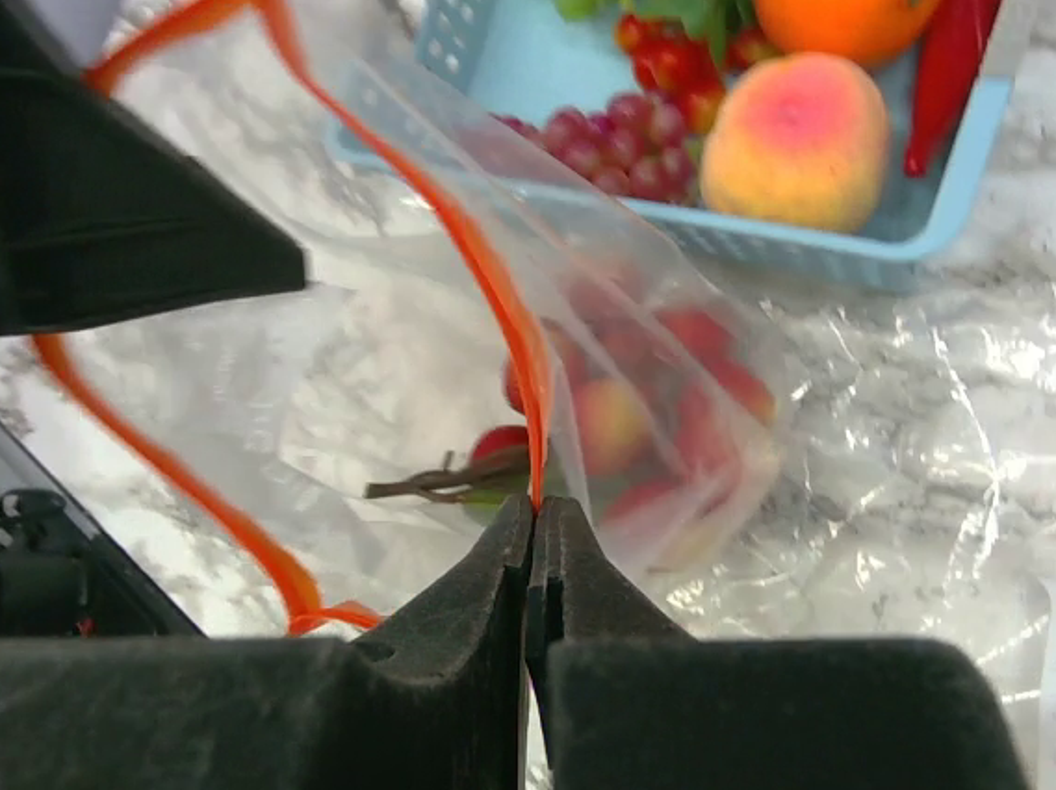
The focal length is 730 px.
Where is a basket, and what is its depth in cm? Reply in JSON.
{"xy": [492, 36], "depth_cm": 42.6}
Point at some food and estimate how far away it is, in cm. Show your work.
Position in the image: (863, 17)
Edge pixels: (759, 19), (928, 19)
Size in the image = 928 - 759 = 169 px
Actual size ≈ 6.7 cm
Depth = focal length · actual size / size in the image = 730 · 6.7 / 169 = 28.9 cm
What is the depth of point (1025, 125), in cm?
30.7
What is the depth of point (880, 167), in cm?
28.4
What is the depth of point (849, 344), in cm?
32.8
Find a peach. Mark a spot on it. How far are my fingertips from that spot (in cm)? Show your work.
Where the fingertips would meet: pixel (539, 508), depth ≈ 14.9 cm
Peach: pixel (795, 154), depth ≈ 27.4 cm
Ahead = object depth - fingertip depth = 27.4 - 14.9 = 12.5 cm
Right of the fingertips ≈ 9.0 cm
Down from the fingertips ≈ -11.8 cm
Straight-line distance = √(ahead² + right² + down²) = √(12.5² + 9.0² + (-11.8)²) = 19.4 cm
